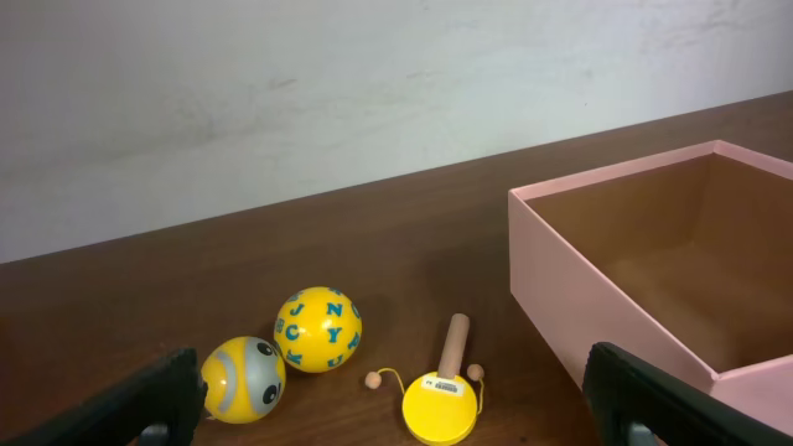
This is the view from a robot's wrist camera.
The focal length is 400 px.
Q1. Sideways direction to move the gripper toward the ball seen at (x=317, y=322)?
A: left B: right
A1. A

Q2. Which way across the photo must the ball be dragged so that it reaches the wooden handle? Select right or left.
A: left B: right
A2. B

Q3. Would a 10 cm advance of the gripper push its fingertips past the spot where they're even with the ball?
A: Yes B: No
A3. B

